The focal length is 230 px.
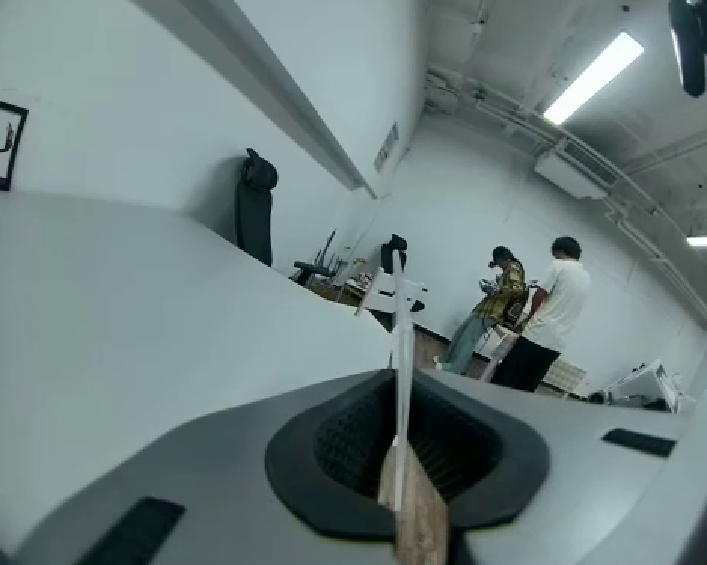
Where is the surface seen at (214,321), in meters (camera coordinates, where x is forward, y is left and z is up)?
(0.391, 0.249, -0.071)

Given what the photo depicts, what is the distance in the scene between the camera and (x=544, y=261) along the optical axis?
235.2cm

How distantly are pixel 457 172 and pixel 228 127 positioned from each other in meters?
2.638

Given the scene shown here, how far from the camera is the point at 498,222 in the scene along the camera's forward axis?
2.460 m

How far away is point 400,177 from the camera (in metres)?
2.727

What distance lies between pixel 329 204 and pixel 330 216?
156 mm

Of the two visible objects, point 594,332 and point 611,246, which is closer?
point 611,246

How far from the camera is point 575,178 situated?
1.708 m

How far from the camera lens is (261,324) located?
458 millimetres

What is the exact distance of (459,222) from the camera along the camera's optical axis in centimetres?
260.5

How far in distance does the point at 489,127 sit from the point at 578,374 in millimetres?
3013

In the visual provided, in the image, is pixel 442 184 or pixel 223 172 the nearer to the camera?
pixel 223 172

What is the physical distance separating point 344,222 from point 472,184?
67.28 inches

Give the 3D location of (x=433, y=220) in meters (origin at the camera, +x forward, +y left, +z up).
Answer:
(2.695, -1.001, 0.789)

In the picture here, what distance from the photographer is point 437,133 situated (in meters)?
2.482

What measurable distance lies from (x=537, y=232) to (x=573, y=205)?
0.735 m

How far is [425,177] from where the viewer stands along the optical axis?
2.635 m

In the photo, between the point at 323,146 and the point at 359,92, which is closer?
the point at 359,92

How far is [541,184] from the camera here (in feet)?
7.211

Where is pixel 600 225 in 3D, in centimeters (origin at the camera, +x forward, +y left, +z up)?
(201.9, -347.6, 77.6)

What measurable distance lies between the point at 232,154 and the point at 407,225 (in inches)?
89.45

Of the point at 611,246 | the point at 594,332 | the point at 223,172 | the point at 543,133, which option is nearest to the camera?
the point at 223,172

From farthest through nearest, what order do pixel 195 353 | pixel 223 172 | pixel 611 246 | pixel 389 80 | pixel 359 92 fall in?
1. pixel 611 246
2. pixel 389 80
3. pixel 359 92
4. pixel 223 172
5. pixel 195 353
